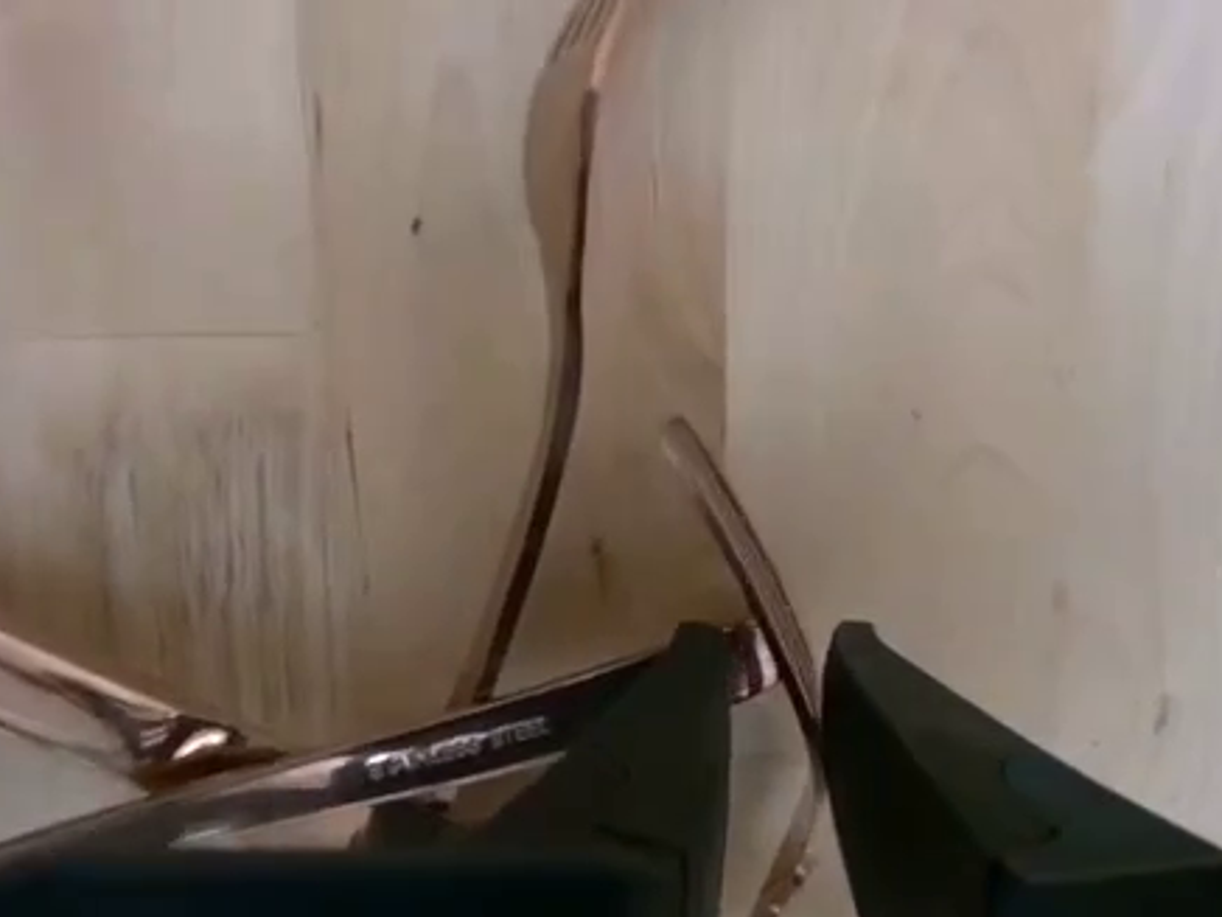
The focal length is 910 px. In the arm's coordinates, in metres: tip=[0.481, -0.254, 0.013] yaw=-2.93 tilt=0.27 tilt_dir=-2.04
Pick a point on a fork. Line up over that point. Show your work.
Fork: at (567, 360)
Spot straight below the gripper: (753, 646)
Gap right in the image: about -0.023 m
Gap up in the image: about 0.037 m
Image right, in the arm's axes = (cos(yaw), sin(yaw)) = (cos(-2.93), sin(-2.93)) = (-0.978, -0.210)
Image up, in the arm's axes = (-sin(yaw), cos(yaw)) = (0.210, -0.978)
Move = gap right * image right + gap up * image up = -0.023 * (-0.978, -0.210) + 0.037 * (0.210, -0.978) = (0.030, -0.031) m
Target = tip + move = (0.481, -0.254) + (0.030, -0.031) = (0.511, -0.285) m
Length of the move = sqrt(0.030^2 + (-0.031)^2) = 0.043 m
Already lined up (within 0.02 m)? 0.043 >= 0.02, so no
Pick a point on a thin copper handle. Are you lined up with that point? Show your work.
Thin copper handle: at (752, 559)
Spot straight below the gripper: (753, 646)
Gap right in the image: about -0.001 m
Gap up in the image: about 0.011 m
Image right, in the arm's axes = (cos(yaw), sin(yaw)) = (cos(-2.93), sin(-2.93)) = (-0.978, -0.210)
Image up, in the arm's axes = (-sin(yaw), cos(yaw)) = (0.210, -0.978)
Move = gap right * image right + gap up * image up = -0.001 * (-0.978, -0.210) + 0.011 * (0.210, -0.978) = (0.003, -0.011) m
Target = tip + move = (0.481, -0.254) + (0.003, -0.011) = (0.484, -0.265) m
Length of the move = sqrt(0.003^2 + (-0.011)^2) = 0.011 m
Lined up (within 0.02 m)? 0.011 < 0.02, so yes
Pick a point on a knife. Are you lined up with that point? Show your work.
Knife: at (413, 758)
Spot straight below the gripper: (753, 646)
Gap right in the image: about -0.043 m
Gap up in the image: about -0.010 m
Image right, in the arm's axes = (cos(yaw), sin(yaw)) = (cos(-2.93), sin(-2.93)) = (-0.978, -0.210)
Image up, in the arm's axes = (-sin(yaw), cos(yaw)) = (0.210, -0.978)
Move = gap right * image right + gap up * image up = -0.043 * (-0.978, -0.210) + (-0.010) * (0.210, -0.978) = (0.040, 0.019) m
Target = tip + move = (0.481, -0.254) + (0.040, 0.019) = (0.521, -0.235) m
Length of the move = sqrt(0.040^2 + 0.019^2) = 0.044 m
Lined up (within 0.02 m)? 0.044 >= 0.02, so no
